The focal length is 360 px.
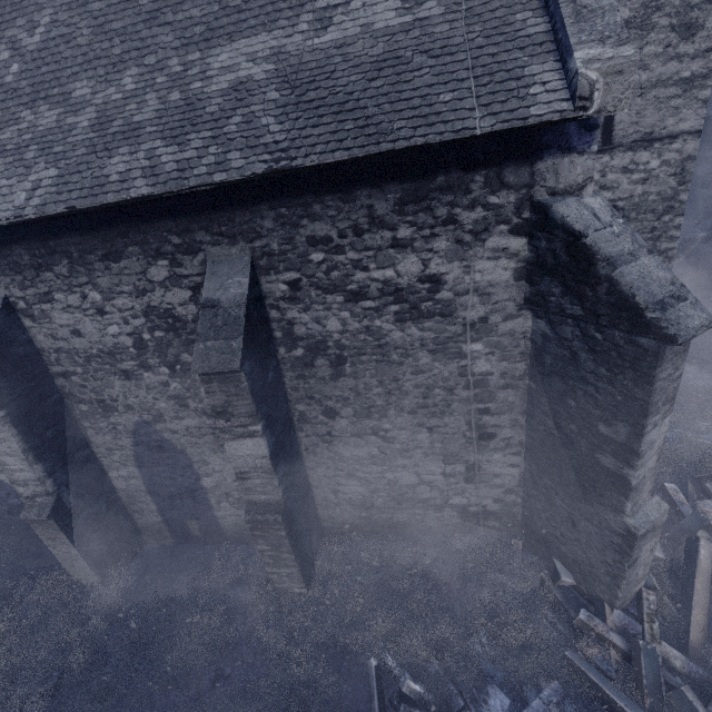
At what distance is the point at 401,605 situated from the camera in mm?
5738

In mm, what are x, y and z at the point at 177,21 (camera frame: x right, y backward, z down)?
(-2443, -4871, -4574)

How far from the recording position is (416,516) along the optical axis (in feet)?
22.0

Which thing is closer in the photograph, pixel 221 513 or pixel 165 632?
pixel 165 632

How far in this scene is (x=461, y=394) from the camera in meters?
5.46

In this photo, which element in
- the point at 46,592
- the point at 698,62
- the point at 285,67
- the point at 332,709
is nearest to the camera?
the point at 285,67

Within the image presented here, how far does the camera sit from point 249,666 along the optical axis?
5.66 m

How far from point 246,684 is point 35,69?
9.81 metres

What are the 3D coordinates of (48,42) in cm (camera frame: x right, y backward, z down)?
(-458, -530, -466)

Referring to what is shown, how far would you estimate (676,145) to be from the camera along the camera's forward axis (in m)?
5.71

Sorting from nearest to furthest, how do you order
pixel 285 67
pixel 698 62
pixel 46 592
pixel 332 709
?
1. pixel 285 67
2. pixel 332 709
3. pixel 698 62
4. pixel 46 592

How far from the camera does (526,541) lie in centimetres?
644

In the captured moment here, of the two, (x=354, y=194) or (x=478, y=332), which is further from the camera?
(x=478, y=332)

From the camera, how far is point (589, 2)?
343cm

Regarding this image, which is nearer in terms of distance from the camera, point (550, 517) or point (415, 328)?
point (415, 328)

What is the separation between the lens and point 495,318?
4891 mm

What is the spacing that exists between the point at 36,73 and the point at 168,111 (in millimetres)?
2659

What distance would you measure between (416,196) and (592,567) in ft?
19.1

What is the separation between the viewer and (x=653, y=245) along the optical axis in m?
6.38

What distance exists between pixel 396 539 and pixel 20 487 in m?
6.83

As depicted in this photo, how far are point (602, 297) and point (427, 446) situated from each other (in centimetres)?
336

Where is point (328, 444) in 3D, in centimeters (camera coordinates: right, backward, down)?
(-48, -623, 155)

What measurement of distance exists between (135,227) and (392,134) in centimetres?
374
